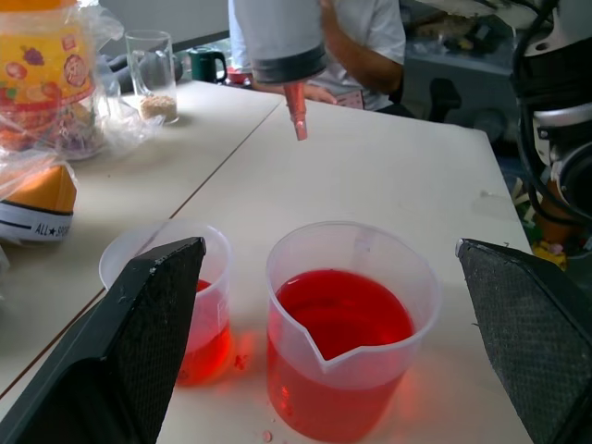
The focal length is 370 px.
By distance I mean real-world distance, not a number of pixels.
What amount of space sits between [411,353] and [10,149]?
0.485 meters

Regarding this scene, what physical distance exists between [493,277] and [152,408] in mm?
76

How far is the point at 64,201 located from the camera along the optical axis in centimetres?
32.2

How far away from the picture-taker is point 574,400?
2.48 inches

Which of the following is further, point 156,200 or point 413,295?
point 156,200

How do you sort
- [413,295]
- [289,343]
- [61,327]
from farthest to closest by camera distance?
[61,327]
[413,295]
[289,343]

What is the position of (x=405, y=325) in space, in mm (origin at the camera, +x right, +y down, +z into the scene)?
(66, 61, 221)

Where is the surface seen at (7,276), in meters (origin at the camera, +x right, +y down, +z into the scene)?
(-0.243, 0.043, 0.302)

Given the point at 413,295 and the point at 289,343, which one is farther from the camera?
the point at 413,295

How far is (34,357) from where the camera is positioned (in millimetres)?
251

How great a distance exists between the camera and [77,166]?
0.457 metres

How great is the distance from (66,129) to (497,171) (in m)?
0.597

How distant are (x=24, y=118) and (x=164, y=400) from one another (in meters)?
0.459

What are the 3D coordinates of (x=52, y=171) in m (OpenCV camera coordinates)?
(-0.213, -0.046, 0.314)

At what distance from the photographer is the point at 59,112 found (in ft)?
1.377

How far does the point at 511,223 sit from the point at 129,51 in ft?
1.895

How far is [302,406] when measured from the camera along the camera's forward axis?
206 millimetres

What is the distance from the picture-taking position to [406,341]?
167 mm

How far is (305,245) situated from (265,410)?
0.112 meters

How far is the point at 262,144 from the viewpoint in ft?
1.795

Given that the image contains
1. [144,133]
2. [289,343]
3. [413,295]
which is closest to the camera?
[289,343]

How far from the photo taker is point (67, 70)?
0.411 meters

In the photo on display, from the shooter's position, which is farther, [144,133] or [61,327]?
[144,133]
